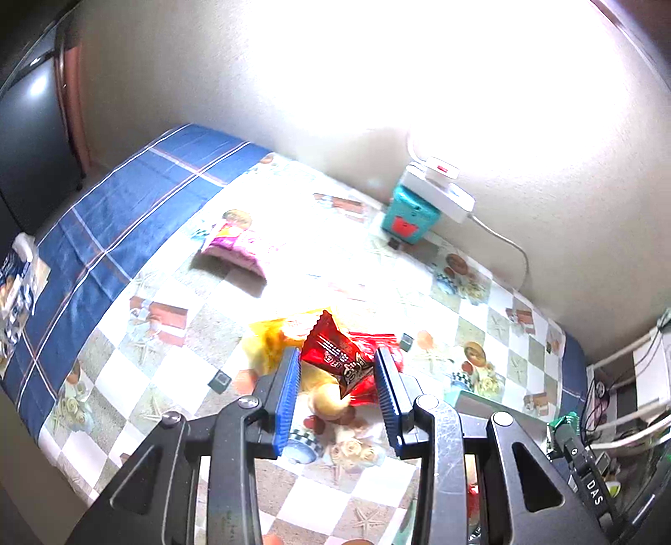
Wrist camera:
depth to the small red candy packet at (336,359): 118 mm.
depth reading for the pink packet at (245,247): 302 mm.
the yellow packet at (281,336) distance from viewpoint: 257 mm.
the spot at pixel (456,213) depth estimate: 346 mm.
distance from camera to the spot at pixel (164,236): 315 mm.
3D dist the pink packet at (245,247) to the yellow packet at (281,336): 121 mm.
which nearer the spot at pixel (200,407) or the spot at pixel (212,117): The spot at pixel (200,407).
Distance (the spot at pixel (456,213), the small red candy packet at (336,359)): 327 mm.
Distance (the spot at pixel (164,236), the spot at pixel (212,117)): 339 mm.
